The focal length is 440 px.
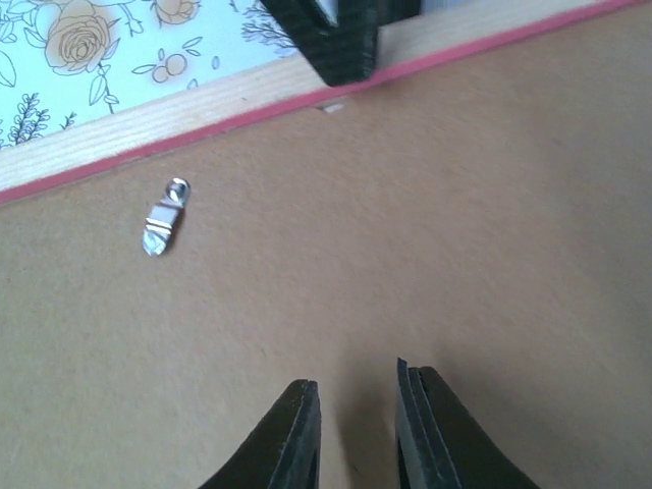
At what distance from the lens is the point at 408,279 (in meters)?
0.114

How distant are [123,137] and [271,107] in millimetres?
48

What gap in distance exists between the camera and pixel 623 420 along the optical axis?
0.314 ft

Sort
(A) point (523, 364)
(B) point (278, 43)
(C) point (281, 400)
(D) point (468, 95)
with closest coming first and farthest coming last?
(C) point (281, 400) → (A) point (523, 364) → (D) point (468, 95) → (B) point (278, 43)

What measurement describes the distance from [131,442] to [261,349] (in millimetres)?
42

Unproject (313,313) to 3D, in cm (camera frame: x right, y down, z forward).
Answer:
(-0.3, 1.8, 11.7)

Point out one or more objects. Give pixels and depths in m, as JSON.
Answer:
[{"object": "board", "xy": [527, 255], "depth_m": 0.110}]

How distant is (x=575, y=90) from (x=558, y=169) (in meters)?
0.025

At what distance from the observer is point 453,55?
12.7 cm

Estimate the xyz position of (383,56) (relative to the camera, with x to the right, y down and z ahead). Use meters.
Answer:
(0.017, -0.055, 0.128)

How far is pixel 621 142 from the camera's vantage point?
11.3cm

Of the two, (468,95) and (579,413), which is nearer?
(579,413)

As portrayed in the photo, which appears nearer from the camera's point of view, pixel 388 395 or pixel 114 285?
pixel 388 395

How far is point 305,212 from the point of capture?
125 mm

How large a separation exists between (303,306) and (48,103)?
126 mm

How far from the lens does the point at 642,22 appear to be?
12.0cm

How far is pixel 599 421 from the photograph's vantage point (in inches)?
3.81

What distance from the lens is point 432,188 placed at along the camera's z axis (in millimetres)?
120
